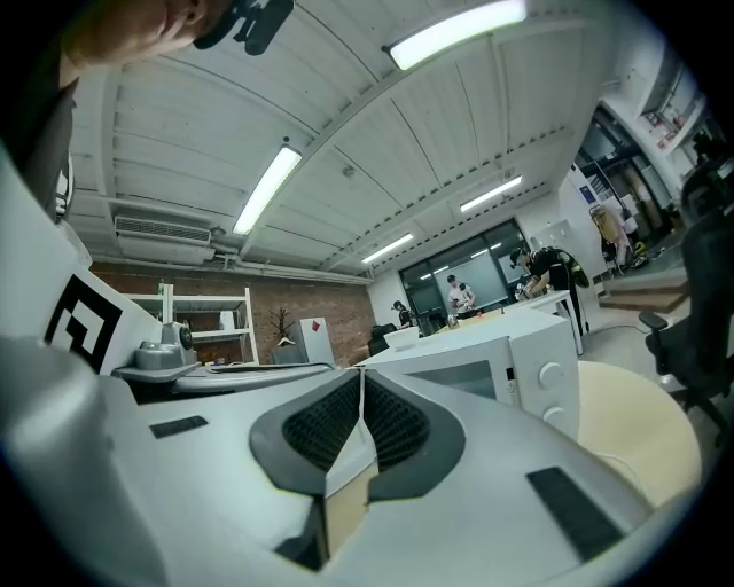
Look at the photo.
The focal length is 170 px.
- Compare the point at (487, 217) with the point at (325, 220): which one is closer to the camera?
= point at (325, 220)
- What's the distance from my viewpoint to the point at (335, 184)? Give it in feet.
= 6.6
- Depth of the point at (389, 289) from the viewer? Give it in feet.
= 16.5
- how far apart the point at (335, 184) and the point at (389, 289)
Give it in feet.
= 11.4
